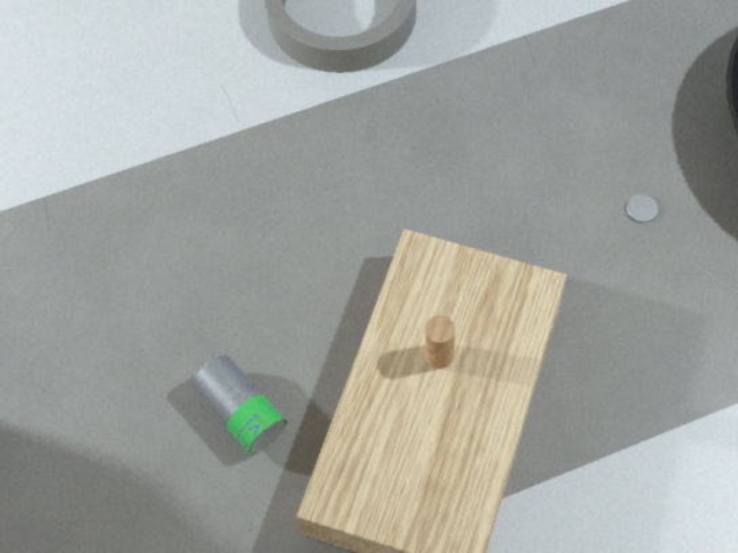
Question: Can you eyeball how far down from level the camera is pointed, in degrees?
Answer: 64°

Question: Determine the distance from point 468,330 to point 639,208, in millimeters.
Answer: 143 mm

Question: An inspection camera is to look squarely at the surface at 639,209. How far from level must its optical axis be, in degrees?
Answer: 90°

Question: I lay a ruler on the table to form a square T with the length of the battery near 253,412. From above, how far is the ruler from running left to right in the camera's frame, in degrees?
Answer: 36°

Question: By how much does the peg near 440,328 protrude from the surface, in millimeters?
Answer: 35 mm

